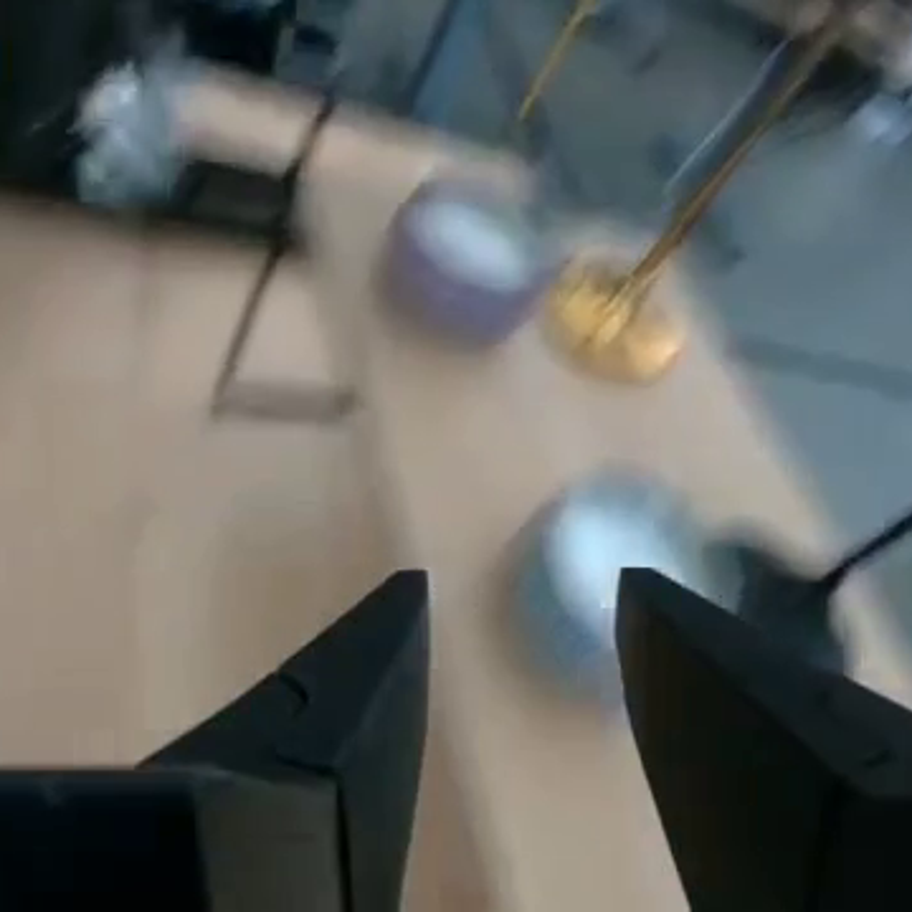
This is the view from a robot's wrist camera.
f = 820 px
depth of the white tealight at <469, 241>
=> 29.0 cm
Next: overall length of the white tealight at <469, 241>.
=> 4.5 cm
